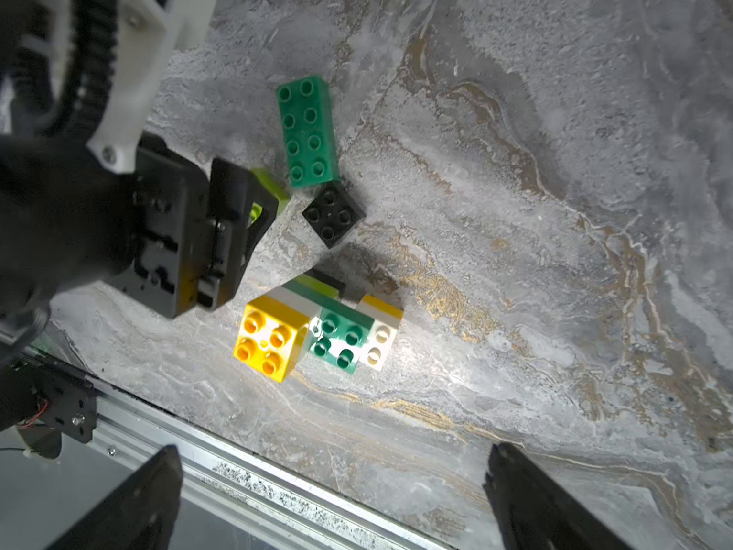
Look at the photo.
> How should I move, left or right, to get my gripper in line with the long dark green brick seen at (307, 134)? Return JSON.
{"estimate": "left"}
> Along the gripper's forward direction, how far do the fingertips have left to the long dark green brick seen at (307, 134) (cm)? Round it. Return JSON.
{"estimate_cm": 18}
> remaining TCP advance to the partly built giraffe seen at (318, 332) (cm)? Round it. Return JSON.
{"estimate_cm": 10}
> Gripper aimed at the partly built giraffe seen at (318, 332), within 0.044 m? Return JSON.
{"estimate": true}
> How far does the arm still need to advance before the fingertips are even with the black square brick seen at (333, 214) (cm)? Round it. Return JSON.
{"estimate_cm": 16}
